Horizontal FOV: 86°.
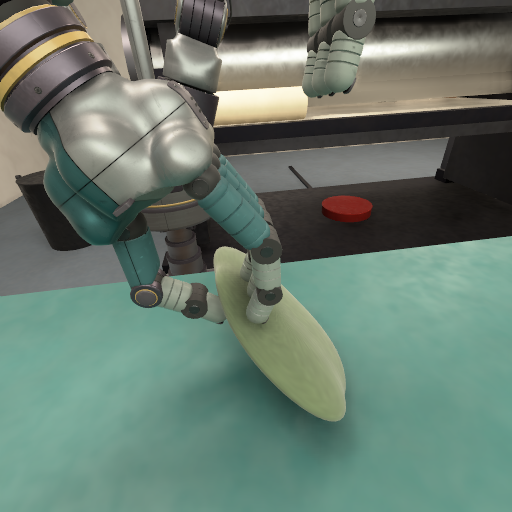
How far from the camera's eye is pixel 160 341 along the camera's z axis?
41.7cm

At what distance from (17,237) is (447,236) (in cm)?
394.3

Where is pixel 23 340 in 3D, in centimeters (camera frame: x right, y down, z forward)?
(-36.7, 13.3, 43.4)

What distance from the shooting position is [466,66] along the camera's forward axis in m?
1.822

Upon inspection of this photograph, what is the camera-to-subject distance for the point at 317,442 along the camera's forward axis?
0.953 feet

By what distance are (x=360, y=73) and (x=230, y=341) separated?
200.4 cm

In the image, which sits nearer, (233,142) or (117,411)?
(117,411)

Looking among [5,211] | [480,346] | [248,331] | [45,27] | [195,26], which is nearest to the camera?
[45,27]

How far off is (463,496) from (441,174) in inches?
143.13

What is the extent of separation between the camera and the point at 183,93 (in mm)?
203

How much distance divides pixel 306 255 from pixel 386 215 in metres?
1.009

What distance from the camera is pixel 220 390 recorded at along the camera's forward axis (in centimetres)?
34.6

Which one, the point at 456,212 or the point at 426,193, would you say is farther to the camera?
the point at 426,193

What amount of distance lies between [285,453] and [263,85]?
76.27 inches

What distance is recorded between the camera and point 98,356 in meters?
0.400

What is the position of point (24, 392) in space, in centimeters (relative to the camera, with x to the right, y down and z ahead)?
(-30.1, 17.7, 35.7)

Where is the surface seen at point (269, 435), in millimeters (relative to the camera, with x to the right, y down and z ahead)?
(15, 195, 299)

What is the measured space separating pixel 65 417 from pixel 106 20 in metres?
5.739

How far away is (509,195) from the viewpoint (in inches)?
89.77

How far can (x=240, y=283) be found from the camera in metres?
0.347

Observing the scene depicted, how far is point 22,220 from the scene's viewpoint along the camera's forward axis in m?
3.171

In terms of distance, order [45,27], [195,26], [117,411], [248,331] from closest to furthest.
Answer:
[45,27] → [248,331] → [117,411] → [195,26]
